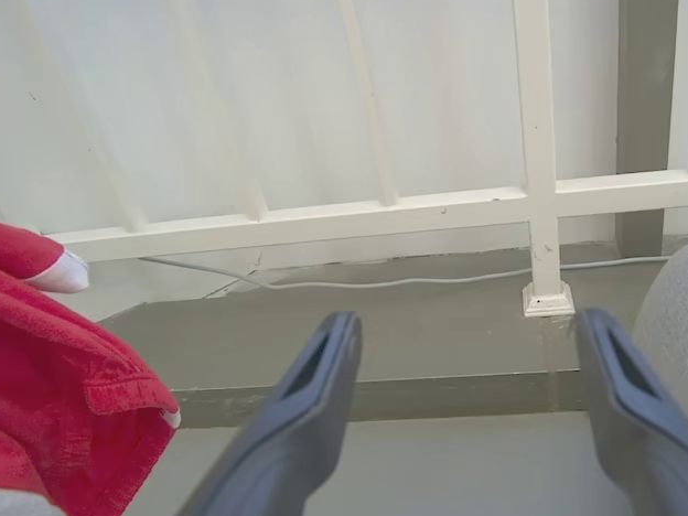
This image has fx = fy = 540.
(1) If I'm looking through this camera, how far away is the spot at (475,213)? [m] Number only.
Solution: 0.710
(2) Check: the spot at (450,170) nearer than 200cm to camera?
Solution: Yes
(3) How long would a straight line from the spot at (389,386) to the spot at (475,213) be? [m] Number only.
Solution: 0.260
